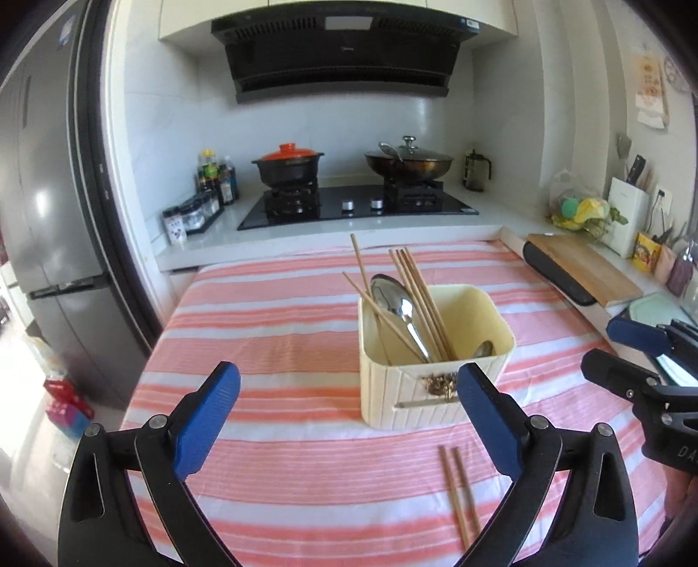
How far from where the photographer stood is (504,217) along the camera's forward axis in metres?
0.764

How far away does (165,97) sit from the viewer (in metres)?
0.573

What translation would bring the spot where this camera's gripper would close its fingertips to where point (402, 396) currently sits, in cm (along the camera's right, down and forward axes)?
(5.6, 7.3, 12.0)

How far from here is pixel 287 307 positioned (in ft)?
1.654

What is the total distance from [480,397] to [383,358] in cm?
23.6

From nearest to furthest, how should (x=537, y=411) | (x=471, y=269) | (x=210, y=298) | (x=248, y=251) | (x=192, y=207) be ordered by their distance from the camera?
(x=537, y=411), (x=210, y=298), (x=471, y=269), (x=248, y=251), (x=192, y=207)

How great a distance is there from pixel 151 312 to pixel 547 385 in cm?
95.8

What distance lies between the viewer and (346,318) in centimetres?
47.2

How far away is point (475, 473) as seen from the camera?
0.749ft

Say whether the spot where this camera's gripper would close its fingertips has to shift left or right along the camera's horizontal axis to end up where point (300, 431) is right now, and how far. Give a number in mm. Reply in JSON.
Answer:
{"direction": "left", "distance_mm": 57}

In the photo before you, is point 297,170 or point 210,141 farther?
point 210,141

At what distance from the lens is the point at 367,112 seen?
99.4 centimetres

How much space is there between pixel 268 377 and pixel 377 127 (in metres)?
1.104

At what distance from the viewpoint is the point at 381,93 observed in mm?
949

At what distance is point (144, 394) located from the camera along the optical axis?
31.9 centimetres

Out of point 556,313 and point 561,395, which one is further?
point 556,313

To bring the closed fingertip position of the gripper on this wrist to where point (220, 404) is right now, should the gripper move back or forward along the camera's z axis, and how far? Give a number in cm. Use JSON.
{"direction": "back", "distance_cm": 3.9}

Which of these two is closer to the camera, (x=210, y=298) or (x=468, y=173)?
(x=210, y=298)

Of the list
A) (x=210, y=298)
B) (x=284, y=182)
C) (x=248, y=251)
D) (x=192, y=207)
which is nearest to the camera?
(x=210, y=298)

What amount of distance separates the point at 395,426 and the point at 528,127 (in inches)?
41.26

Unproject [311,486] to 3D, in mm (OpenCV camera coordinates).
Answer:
(-38, 215, 234)

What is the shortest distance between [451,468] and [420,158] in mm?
806

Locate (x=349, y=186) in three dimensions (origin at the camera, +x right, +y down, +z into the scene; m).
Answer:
(0.012, -0.432, 1.089)

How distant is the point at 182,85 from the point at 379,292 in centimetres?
108.1

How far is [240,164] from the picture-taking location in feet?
3.421

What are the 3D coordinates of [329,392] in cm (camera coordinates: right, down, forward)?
(-2.4, 13.9, 34.3)

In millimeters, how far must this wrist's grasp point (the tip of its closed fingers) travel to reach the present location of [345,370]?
258
